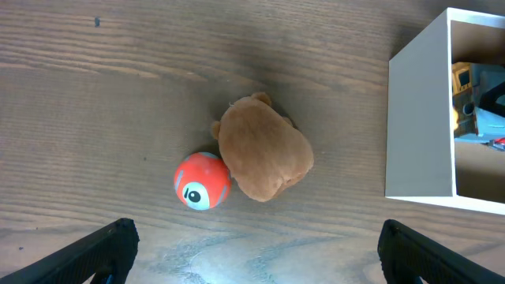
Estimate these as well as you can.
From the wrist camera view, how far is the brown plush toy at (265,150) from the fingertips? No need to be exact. 134 millimeters
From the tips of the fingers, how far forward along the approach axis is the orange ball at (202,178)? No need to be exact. 134 millimeters
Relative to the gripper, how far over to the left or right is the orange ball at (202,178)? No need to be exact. left by 49 millimeters
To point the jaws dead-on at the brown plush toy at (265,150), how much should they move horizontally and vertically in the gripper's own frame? right by 10 millimeters and down by 33 millimeters
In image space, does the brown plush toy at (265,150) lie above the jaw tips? yes
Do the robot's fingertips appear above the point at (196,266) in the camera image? yes
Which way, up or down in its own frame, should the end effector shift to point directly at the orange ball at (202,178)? down
